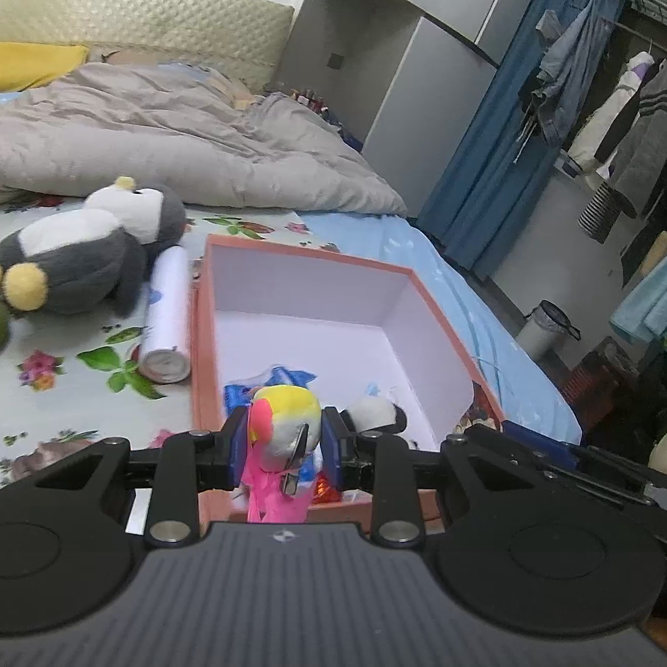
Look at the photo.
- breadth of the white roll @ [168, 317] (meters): 0.052
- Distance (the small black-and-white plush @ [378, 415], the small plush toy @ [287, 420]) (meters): 0.293
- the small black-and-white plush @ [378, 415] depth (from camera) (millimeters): 408
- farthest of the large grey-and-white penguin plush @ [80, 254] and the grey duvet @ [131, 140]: grey duvet
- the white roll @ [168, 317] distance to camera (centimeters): 42.7
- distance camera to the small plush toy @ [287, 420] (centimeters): 14.0
